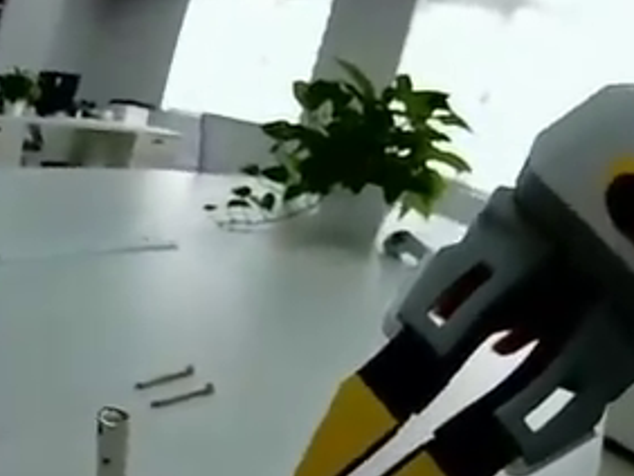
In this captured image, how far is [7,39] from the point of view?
388.7 cm

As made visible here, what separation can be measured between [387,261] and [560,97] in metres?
1.952

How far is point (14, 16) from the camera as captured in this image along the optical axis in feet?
12.692

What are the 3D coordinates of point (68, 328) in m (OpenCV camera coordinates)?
(-0.201, 0.068, 0.343)

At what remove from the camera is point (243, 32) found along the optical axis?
3.660m

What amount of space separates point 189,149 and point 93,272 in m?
3.556

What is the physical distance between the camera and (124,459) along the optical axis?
175mm

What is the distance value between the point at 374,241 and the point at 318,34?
2.668m

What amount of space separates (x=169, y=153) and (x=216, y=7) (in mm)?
1643

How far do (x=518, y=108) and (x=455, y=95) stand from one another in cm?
37.7

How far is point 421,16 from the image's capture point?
2672 millimetres

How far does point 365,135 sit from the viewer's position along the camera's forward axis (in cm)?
89.9

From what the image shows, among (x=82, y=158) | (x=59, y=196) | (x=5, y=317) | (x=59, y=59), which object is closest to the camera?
(x=5, y=317)

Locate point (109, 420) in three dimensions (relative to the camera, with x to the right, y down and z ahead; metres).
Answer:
(-0.086, 0.074, 0.173)

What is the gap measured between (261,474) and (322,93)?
80.1 cm

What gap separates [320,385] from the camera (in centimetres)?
37.0

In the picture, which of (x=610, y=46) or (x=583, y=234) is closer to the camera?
(x=583, y=234)

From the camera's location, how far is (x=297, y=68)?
10.865 ft

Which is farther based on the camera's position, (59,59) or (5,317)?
(59,59)

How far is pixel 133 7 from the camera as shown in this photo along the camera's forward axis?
4.639 metres

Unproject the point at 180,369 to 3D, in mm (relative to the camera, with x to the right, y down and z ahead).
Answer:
(-102, 97, 336)

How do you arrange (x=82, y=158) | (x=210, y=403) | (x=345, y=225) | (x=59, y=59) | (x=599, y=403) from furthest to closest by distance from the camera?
(x=59, y=59)
(x=82, y=158)
(x=345, y=225)
(x=210, y=403)
(x=599, y=403)
